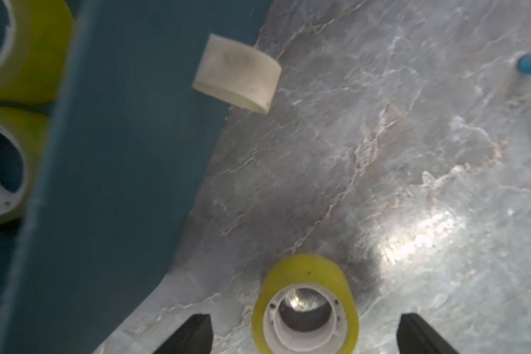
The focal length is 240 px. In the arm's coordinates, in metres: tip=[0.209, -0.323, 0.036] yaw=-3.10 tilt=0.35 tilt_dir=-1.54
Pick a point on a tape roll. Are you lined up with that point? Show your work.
Tape roll: at (18, 77)
Where the gripper would land: (300, 297)
Gap right in the picture: about -0.105 m
Gap up in the picture: about 0.089 m
Picture right, in the arm's axes = (cos(yaw), sin(yaw)) = (cos(-3.10), sin(-3.10)) = (-0.999, -0.042)
Picture up, in the arm's axes = (-sin(yaw), cos(yaw)) = (0.042, -0.999)
Move = gap right * picture right + gap up * picture up = -0.105 * (-0.999, -0.042) + 0.089 * (0.042, -0.999) = (0.109, -0.085) m
Goal = tip + move = (0.209, -0.323) + (0.109, -0.085) = (0.318, -0.408) m
Distance to move = sqrt(0.109^2 + (-0.085)^2) = 0.138 m
Lined up (within 0.02 m)? 0.138 >= 0.02, so no
